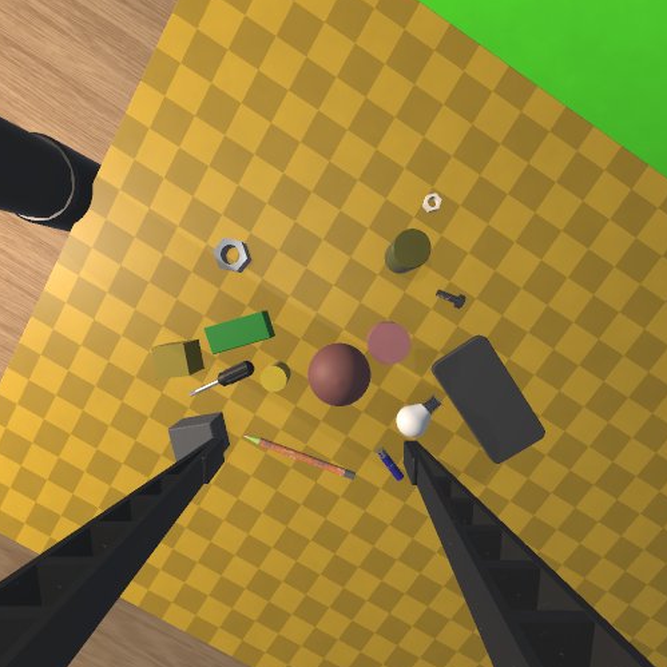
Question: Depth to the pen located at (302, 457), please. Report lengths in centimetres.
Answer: About 36.4 cm.

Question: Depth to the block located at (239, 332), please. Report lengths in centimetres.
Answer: About 33.5 cm.

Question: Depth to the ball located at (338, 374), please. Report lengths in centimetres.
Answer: About 29.3 cm.

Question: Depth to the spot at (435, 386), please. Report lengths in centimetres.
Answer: About 35.7 cm.

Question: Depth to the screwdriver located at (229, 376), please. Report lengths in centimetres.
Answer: About 34.8 cm.

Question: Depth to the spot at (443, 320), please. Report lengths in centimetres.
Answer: About 34.8 cm.

